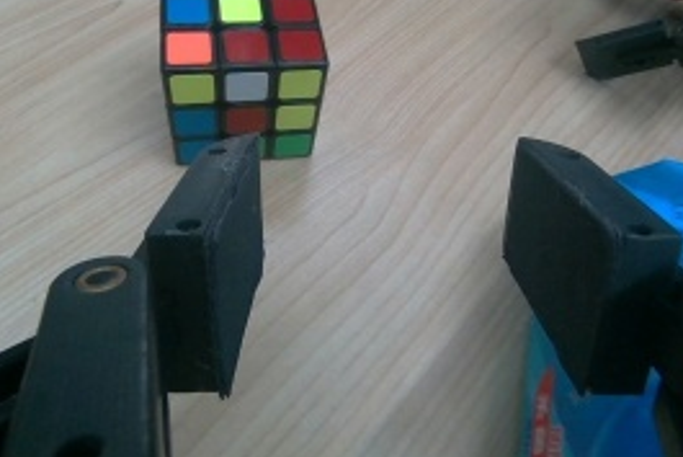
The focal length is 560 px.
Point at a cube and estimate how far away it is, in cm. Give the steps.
Pixel: (240, 34)
Edge pixels: (160, 63), (325, 52)
Size in the image = sqrt((325 - 160)^2 + (63 - 52)^2) = 165 px
True size ≈ 5.5 cm
Depth = focal length * true size / size in the image = 560 * 5.5 / 165 = 18.7 cm
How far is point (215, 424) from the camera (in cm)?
17.7
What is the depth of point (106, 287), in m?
0.068
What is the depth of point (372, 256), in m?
0.216
